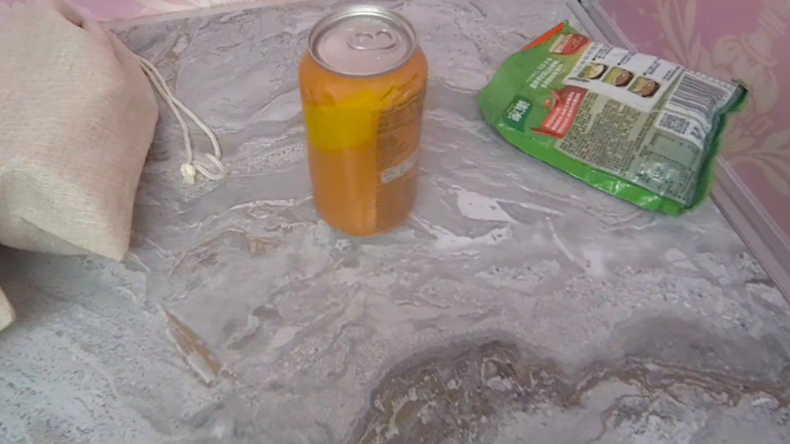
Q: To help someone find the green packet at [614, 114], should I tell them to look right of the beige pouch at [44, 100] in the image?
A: Yes
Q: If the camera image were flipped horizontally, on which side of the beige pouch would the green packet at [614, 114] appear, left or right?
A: Left
